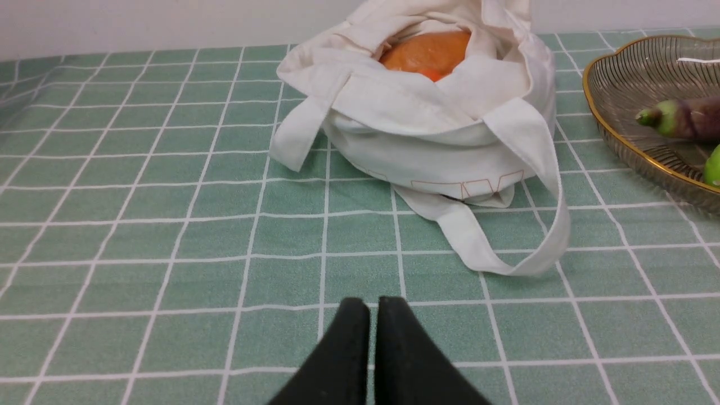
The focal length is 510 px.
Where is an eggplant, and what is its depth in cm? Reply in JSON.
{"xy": [683, 117], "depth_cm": 36.9}
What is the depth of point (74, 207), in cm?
35.3
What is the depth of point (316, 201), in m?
0.358
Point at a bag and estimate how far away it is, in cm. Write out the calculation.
Location: (438, 129)
Edges: (271, 138), (553, 138)
Span in the image = 553 − 271 = 282 px
Real span ≈ 17.4 cm
Depth = focal length × real span / span in the image = 510 × 17.4 / 282 = 31.5 cm
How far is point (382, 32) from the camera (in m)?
0.378
